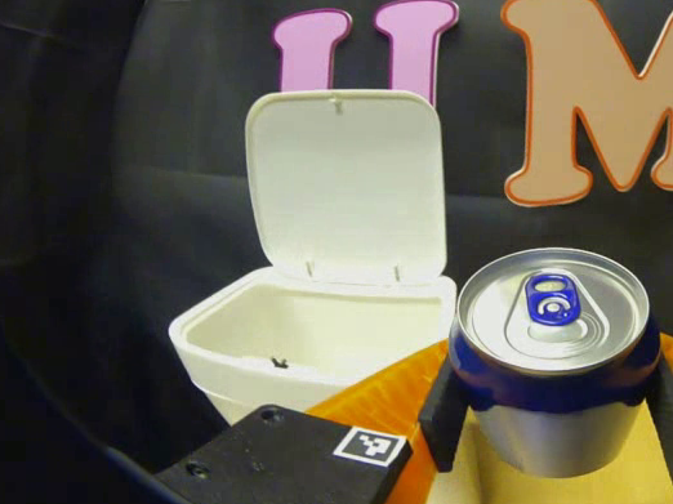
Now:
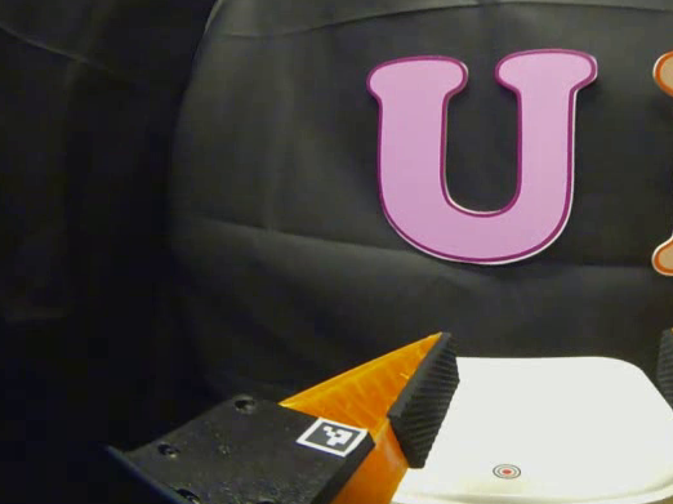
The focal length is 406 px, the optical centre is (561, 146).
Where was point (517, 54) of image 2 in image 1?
[392, 3]
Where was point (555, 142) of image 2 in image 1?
[419, 81]
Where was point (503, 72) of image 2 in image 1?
[379, 20]
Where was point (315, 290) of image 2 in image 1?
[229, 226]
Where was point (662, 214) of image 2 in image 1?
[515, 147]
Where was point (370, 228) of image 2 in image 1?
hidden
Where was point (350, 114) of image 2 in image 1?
[258, 64]
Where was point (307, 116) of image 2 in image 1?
[225, 69]
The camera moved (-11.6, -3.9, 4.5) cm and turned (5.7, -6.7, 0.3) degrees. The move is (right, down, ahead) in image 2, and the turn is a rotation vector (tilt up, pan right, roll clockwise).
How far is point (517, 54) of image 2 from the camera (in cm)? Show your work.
In image 1: (392, 3)
Lens distortion: too large to triangulate
Depth ~ 48.8 cm
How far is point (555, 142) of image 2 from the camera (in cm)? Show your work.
In image 1: (419, 81)
Lens distortion: too large to triangulate
Depth ~ 48.0 cm
